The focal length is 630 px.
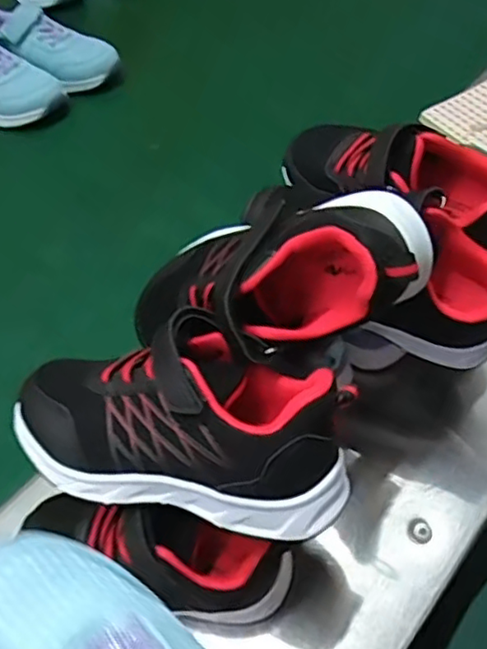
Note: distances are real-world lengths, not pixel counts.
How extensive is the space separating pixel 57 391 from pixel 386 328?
0.20 m

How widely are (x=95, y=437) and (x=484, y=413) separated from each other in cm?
29.2

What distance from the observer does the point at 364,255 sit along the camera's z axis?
0.946ft

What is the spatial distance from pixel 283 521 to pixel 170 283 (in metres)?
0.15

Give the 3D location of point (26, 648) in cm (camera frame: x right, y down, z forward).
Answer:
(-6.2, 9.2, 18.9)

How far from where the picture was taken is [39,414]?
34.4 cm

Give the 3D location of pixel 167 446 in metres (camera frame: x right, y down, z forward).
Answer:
(-0.037, 0.059, 0.310)

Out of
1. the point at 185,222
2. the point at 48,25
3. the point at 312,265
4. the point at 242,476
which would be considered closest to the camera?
the point at 242,476

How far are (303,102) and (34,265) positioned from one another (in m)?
1.13

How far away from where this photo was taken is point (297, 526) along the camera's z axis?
302 mm

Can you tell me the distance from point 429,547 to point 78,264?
0.38 metres

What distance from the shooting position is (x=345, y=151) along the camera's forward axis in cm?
43.1

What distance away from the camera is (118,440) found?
0.32 metres

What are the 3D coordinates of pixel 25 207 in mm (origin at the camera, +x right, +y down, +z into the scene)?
(-224, -120, 640)

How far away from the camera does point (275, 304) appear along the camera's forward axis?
376 mm

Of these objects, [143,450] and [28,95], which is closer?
[143,450]

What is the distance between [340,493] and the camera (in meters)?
0.31

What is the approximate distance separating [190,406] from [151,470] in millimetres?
43

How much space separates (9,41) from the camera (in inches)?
27.27

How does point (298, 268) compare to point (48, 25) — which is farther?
point (48, 25)

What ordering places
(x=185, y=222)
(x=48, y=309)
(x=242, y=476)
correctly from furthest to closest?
1. (x=185, y=222)
2. (x=48, y=309)
3. (x=242, y=476)

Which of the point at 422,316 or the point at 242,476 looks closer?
the point at 242,476

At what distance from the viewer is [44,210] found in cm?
63.6
